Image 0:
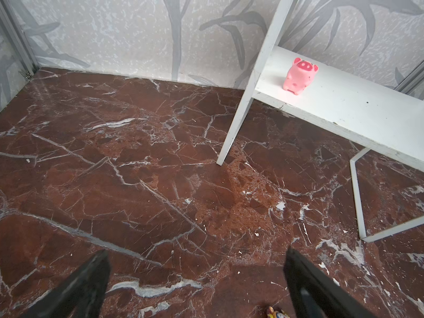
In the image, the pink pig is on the right.
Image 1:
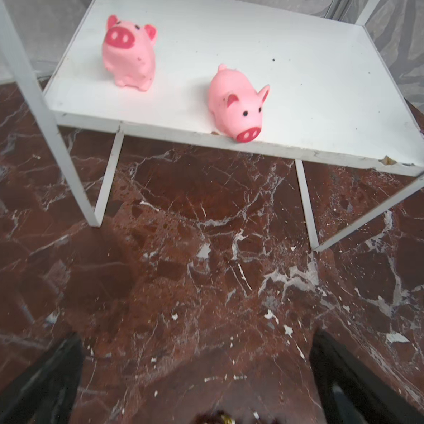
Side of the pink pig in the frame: left.
